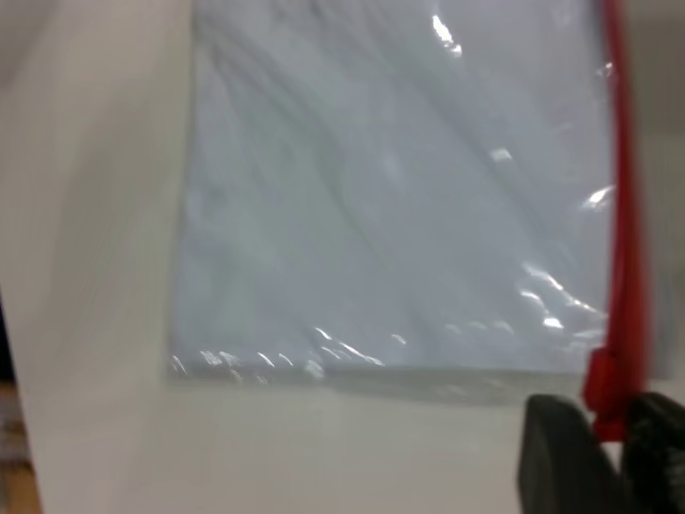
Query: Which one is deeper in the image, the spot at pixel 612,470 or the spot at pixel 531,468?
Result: The more distant is the spot at pixel 531,468.
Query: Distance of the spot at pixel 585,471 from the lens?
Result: Roughly 9.6 centimetres.
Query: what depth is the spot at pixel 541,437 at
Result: Roughly 11.2 centimetres.
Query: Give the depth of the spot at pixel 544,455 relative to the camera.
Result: I'd estimate 10.7 centimetres.
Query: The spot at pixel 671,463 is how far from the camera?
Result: About 10.9 centimetres.
